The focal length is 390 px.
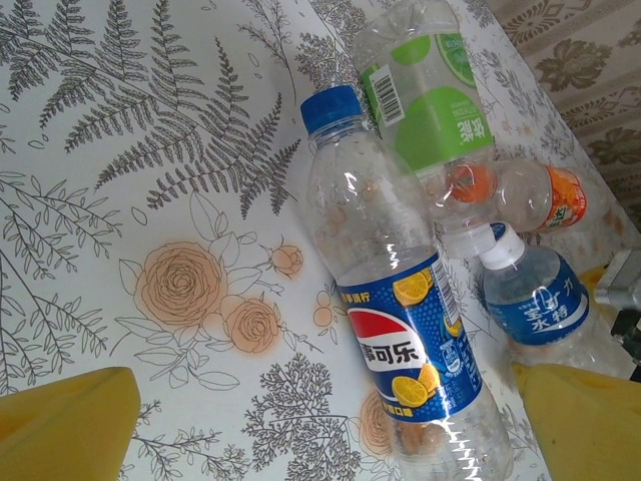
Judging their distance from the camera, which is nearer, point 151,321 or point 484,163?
point 151,321

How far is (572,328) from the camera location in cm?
26.1

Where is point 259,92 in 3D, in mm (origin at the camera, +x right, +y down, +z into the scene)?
(-36, -83, 218)

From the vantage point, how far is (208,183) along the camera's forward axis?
7.62 inches

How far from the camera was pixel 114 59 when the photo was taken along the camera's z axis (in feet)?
0.574

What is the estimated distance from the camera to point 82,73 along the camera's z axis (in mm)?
167

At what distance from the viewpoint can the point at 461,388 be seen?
193mm

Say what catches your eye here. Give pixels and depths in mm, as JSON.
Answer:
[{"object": "green-labelled bottle", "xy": [421, 90], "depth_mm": 227}, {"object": "Pepsi bottle", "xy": [401, 331], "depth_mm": 188}]

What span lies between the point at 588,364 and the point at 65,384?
0.318 metres

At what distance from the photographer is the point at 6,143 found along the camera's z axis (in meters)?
0.148

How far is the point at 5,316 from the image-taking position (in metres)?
0.142

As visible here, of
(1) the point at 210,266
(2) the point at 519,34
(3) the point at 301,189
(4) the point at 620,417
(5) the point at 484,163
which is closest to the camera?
(4) the point at 620,417

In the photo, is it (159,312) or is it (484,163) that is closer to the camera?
(159,312)

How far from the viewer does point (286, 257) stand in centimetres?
21.4

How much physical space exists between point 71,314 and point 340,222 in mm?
120

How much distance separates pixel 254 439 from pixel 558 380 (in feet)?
0.499

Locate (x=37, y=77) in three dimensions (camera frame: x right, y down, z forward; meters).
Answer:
(-0.117, -0.067, 0.157)

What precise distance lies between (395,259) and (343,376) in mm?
82
